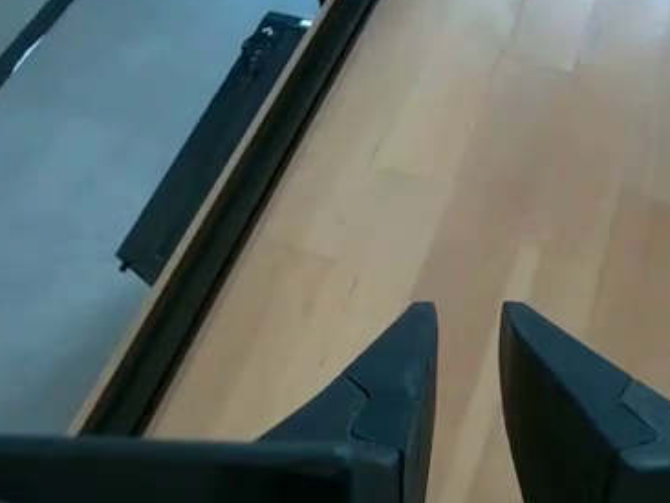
### From the wrist camera view, how far is the black frame rail at 158,335 from the fingertips?
9.6 inches.

